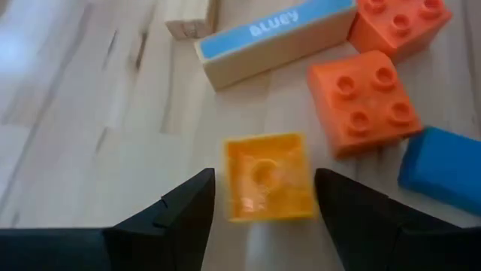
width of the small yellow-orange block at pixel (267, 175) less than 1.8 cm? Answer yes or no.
No.

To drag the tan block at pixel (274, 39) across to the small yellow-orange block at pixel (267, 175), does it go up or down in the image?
down

